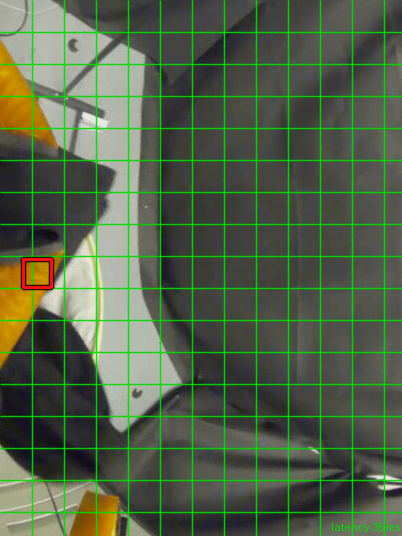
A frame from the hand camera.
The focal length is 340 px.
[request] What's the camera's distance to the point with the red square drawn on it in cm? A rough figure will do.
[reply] approx. 11 cm
